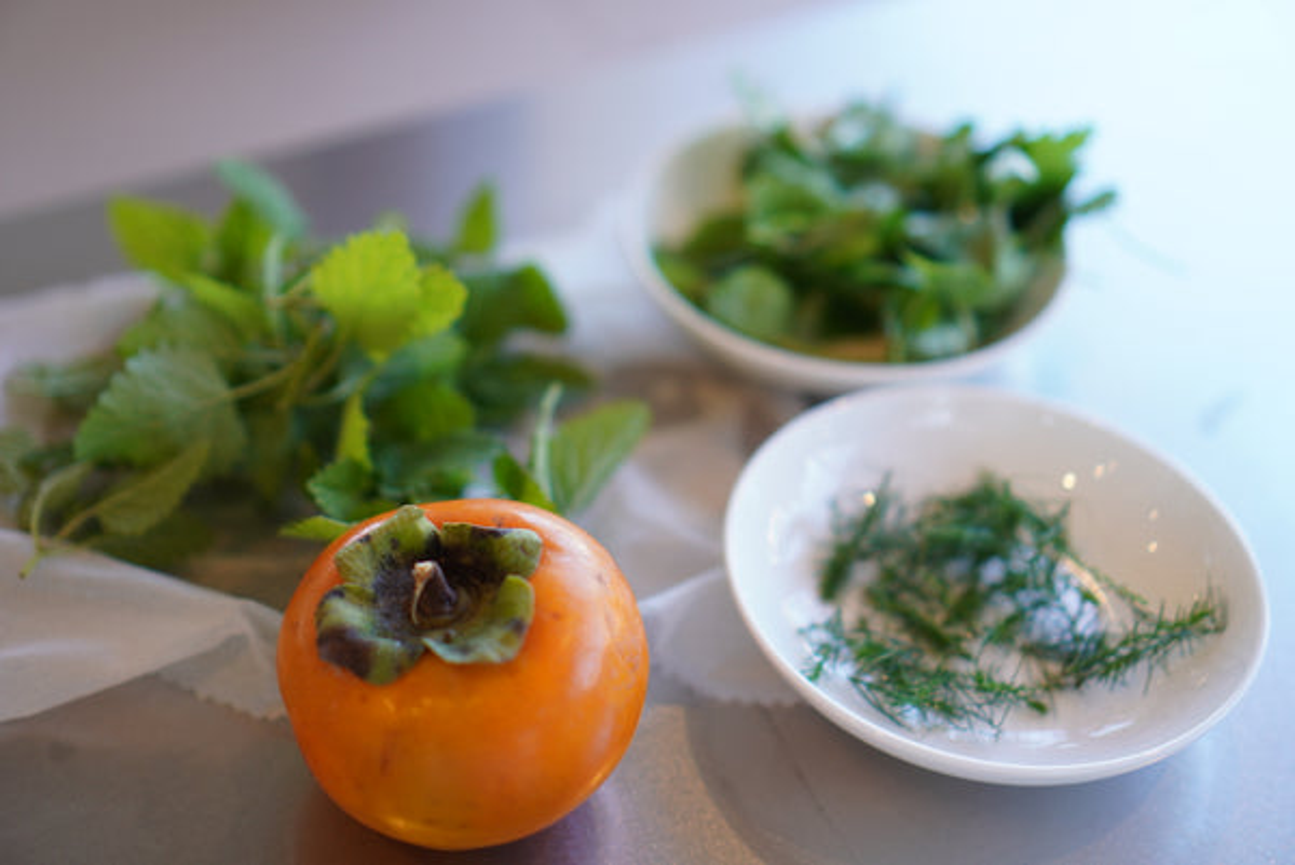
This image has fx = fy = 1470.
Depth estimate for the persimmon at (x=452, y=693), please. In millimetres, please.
265 mm
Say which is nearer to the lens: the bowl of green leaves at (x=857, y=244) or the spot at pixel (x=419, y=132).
the bowl of green leaves at (x=857, y=244)
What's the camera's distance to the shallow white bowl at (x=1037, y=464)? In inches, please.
14.2 in
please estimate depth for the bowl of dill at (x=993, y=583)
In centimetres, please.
34.4 cm
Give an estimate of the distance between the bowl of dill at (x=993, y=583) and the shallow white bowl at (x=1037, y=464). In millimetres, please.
35 mm
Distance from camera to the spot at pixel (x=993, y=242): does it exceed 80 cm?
nope
